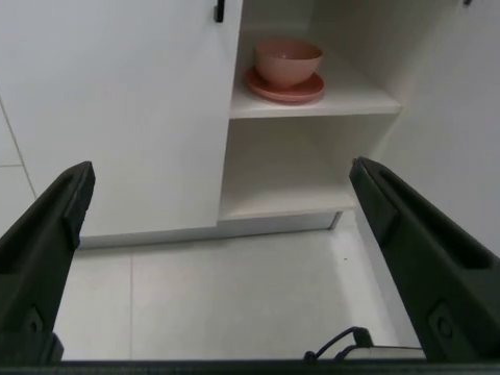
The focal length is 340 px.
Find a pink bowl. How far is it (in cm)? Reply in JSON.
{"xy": [281, 66], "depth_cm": 66.5}
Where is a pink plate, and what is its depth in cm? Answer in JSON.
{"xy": [307, 92], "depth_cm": 69.1}
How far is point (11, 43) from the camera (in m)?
0.500
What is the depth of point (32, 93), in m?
0.551
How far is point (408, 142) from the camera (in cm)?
69.6
